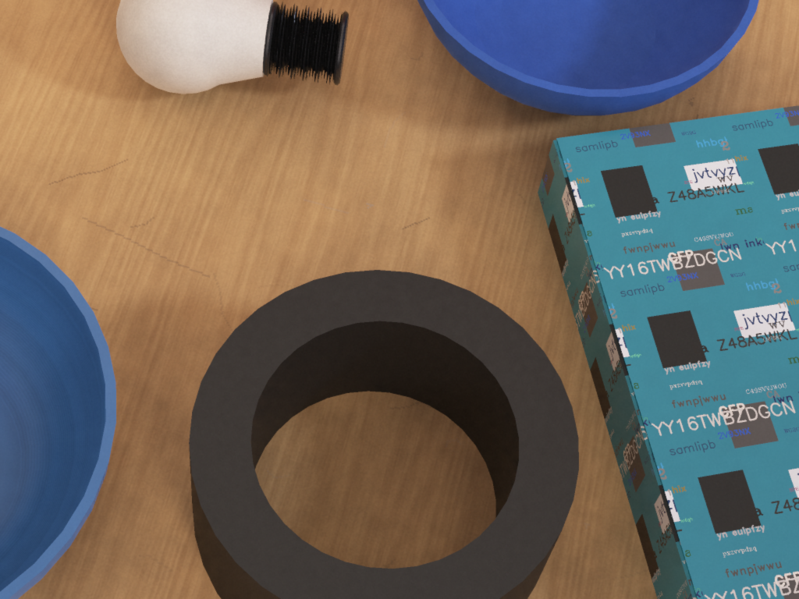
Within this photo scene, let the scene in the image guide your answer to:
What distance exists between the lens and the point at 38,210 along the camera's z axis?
0.564 metres

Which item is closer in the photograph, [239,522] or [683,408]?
[239,522]

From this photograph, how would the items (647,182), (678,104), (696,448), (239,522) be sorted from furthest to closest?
(678,104), (647,182), (696,448), (239,522)

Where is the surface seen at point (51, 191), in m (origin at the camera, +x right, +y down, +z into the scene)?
(-0.115, -0.036, 0.568)

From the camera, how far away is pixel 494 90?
0.603m

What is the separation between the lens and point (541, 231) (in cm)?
57.7

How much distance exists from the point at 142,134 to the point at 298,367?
121 millimetres

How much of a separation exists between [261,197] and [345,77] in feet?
0.190

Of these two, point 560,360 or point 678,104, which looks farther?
point 678,104

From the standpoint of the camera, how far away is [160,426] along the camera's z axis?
1.741ft

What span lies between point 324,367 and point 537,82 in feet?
0.386

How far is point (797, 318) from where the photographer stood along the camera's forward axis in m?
0.531

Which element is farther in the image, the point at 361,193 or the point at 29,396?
the point at 361,193

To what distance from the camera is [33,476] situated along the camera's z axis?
511 mm

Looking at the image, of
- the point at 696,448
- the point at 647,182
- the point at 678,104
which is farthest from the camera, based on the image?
the point at 678,104

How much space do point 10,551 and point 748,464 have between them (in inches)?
8.57

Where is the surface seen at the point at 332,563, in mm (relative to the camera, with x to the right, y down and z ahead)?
(-18, 72, 464)

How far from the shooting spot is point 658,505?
503mm

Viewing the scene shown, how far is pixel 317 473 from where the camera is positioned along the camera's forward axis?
0.528 metres

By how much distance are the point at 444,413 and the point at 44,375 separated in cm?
12.4

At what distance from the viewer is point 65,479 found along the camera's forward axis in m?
0.502

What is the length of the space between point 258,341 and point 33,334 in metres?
0.076

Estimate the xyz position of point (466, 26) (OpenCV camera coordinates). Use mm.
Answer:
(24, -96, 605)
